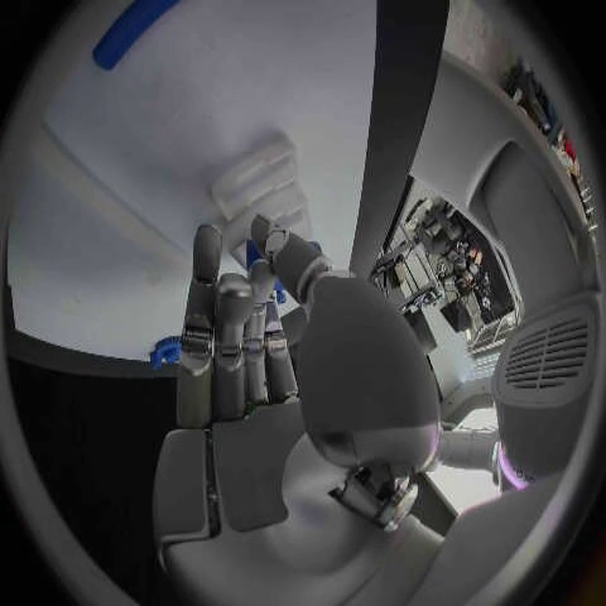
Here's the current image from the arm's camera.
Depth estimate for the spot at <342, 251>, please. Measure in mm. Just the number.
239
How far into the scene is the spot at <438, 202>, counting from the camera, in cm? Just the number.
168.1
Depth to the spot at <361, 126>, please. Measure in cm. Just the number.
9.5
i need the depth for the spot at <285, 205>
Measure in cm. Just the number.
12.7
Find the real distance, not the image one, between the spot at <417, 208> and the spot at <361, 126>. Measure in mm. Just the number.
2142
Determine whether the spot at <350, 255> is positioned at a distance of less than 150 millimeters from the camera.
no
